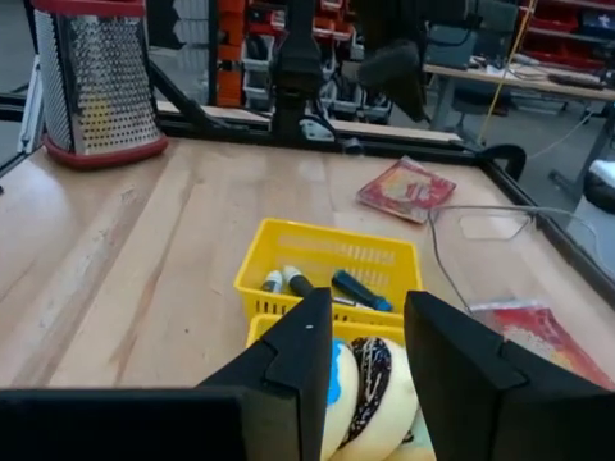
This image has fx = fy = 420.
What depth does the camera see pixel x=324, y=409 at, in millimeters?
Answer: It's about 90 mm away.
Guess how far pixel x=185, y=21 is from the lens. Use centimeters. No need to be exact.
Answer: Roughly 232 cm from the viewpoint.
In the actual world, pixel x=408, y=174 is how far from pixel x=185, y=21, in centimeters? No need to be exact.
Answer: ~214 cm
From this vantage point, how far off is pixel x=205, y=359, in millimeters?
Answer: 331 mm, roughly.
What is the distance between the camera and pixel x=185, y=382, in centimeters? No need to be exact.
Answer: Depth: 31 cm.
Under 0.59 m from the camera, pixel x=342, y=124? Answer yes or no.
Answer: no
